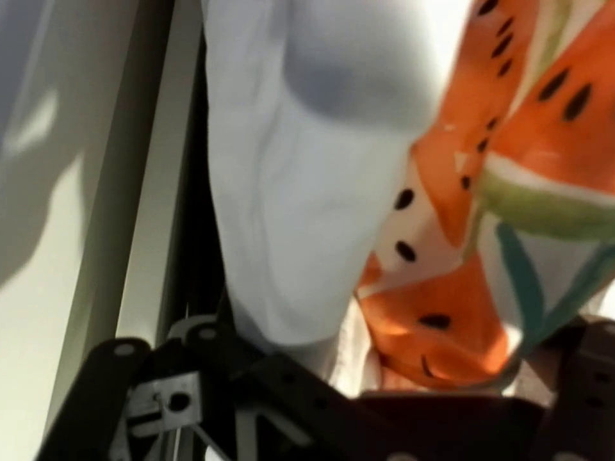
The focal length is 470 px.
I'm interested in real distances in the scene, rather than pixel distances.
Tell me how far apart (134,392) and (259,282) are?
3.8 centimetres

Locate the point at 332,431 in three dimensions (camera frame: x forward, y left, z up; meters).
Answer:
(0.076, -0.004, -0.033)

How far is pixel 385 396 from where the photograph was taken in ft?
0.322

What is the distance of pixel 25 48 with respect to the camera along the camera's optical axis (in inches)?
5.06

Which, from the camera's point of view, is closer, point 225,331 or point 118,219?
point 225,331

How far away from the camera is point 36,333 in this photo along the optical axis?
6.23 inches

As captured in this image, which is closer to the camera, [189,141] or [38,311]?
[38,311]

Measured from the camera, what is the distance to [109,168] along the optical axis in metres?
0.223

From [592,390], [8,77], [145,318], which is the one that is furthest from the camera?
[145,318]

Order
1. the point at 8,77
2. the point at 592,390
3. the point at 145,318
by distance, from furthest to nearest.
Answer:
the point at 145,318 → the point at 8,77 → the point at 592,390

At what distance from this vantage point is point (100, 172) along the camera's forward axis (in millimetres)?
213

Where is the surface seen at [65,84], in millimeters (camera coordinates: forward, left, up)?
(155, 82, 49)

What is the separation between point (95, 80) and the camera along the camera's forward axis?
18.8cm

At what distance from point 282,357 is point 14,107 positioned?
98mm

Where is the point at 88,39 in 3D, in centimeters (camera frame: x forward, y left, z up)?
(17.4, 8.2, 7.2)

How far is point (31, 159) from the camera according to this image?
136mm

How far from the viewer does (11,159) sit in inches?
4.86

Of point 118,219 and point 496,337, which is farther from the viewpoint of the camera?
point 118,219

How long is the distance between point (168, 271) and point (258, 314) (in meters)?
0.107

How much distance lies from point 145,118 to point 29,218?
0.122 metres

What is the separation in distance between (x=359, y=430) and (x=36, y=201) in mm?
123

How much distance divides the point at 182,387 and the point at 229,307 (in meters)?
0.025

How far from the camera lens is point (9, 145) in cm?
12.2
